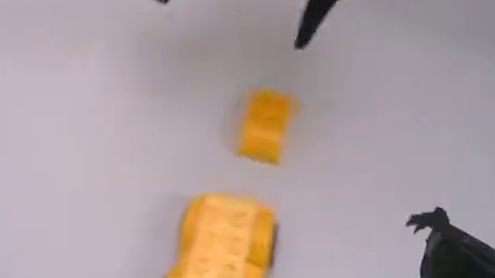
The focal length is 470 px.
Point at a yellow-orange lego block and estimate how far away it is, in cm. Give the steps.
Position in the image: (270, 110)
Endpoints: (257, 158), (275, 91)
Size in the image = √((275 − 257)² + (158 − 91)²) = 69 px
True size ≈ 5.3 cm
Distance from the camera = focal length × true size ÷ size in the image = 470 × 5.3 ÷ 69 = 36.1 cm
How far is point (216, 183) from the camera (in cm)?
33.9
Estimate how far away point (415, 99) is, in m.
0.376
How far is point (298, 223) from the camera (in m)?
0.313
